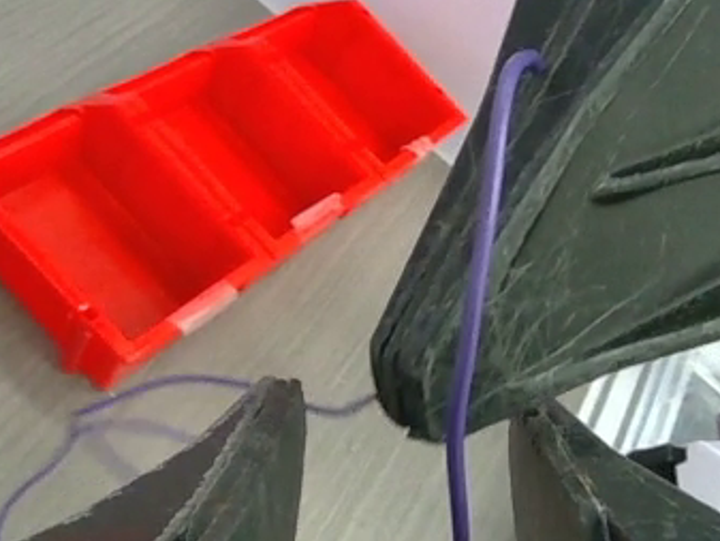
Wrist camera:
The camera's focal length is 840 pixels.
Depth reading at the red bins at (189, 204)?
Maybe 0.551 m.
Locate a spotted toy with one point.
I'd need a view that shows the spotted toy, and this one doesn't.
